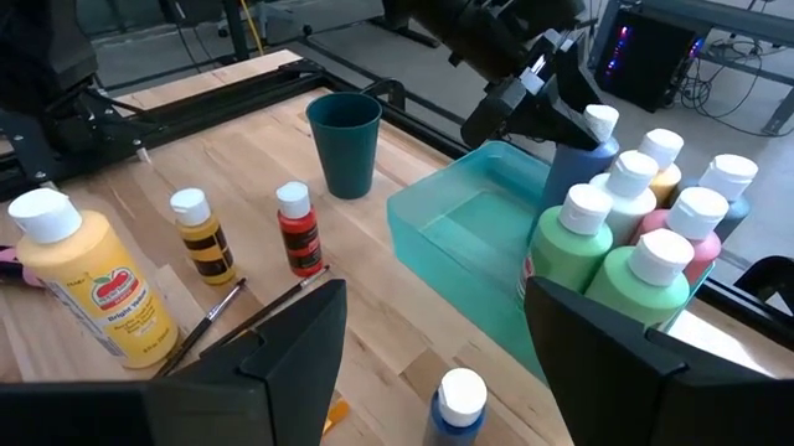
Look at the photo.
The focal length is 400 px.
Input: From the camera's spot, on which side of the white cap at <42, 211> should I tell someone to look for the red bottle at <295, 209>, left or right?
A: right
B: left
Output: A
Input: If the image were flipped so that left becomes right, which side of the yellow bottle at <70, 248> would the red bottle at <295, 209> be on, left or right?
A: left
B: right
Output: A
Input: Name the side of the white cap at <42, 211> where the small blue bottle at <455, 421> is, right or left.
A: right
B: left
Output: A
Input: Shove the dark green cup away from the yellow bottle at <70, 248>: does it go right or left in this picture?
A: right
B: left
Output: A
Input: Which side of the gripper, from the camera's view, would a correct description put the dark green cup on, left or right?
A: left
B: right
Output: A
